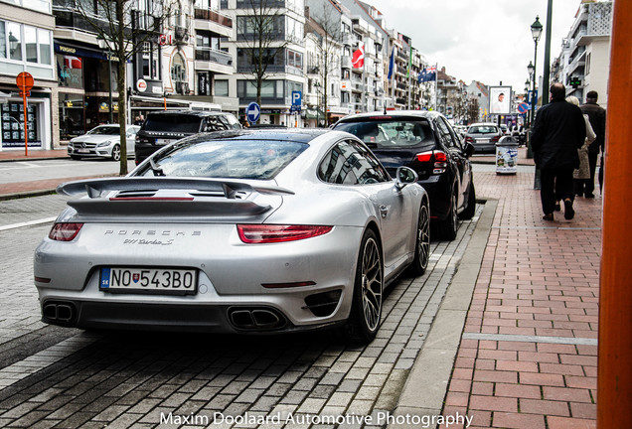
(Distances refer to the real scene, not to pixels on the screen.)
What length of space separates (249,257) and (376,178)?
7.28 ft

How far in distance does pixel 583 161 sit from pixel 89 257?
10.4 m

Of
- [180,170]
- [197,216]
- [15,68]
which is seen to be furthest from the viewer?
[15,68]

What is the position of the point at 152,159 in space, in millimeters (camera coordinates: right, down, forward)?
(-1187, -400, 5176)

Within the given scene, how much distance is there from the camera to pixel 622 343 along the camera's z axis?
2.20 meters

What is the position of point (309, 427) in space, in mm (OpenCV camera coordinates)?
(-30, 988, 3303)

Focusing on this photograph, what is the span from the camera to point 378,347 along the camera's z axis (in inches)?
182

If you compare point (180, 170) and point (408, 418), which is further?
point (180, 170)

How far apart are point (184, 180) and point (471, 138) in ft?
113

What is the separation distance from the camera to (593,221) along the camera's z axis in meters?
10.2

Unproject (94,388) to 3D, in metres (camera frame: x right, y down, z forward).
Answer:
(-1.20, 0.94, 3.85)

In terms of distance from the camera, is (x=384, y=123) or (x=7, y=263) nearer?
(x=7, y=263)

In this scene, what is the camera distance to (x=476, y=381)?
377cm

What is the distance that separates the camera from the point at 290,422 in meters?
3.37

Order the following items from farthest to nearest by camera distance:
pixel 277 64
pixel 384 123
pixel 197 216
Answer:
pixel 277 64
pixel 384 123
pixel 197 216

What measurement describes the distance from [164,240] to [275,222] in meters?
0.63

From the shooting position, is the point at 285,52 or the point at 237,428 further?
the point at 285,52

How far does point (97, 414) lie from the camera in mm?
3473

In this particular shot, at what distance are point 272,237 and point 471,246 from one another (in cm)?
476

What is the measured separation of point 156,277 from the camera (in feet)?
12.9

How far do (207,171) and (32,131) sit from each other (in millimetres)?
35714

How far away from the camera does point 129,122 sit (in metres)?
42.6

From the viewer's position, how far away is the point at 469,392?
142 inches
